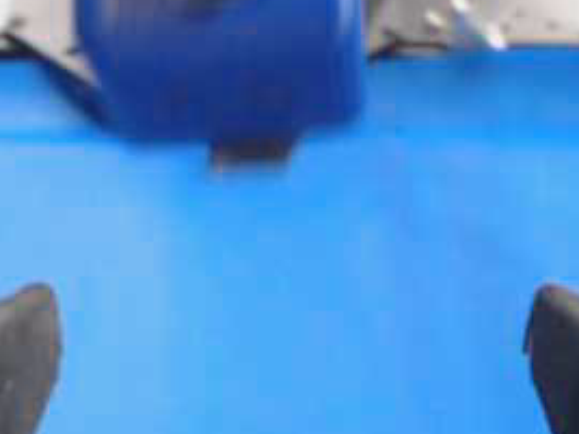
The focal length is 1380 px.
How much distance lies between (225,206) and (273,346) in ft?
0.29

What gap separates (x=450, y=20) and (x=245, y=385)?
0.827 ft

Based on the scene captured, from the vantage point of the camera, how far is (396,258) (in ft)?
1.99

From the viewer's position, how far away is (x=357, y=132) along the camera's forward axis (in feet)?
2.21

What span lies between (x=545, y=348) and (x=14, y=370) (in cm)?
6.0

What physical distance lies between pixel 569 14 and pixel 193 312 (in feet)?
1.05

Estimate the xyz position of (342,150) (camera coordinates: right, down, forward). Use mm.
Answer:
(25, -32, 663)

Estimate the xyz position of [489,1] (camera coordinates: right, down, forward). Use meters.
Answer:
(0.113, -0.122, 0.784)

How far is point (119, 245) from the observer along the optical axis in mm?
604

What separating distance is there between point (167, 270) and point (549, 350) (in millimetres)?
447

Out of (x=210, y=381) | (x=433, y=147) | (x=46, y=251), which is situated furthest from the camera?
(x=433, y=147)

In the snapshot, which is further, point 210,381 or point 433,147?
point 433,147

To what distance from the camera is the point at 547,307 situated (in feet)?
0.51

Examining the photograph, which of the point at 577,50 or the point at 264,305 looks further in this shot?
the point at 577,50

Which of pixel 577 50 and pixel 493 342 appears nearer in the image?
pixel 493 342

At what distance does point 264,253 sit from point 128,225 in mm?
63

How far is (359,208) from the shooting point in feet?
2.07

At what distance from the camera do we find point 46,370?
0.534ft

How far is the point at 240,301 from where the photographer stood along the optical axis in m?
0.58

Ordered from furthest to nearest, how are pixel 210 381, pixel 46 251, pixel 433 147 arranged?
pixel 433 147 > pixel 46 251 > pixel 210 381

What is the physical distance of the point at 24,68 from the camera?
0.69m

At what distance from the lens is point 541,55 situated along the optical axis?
0.69 m

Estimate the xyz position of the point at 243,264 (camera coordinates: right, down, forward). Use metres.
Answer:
(-0.020, 0.021, 0.599)
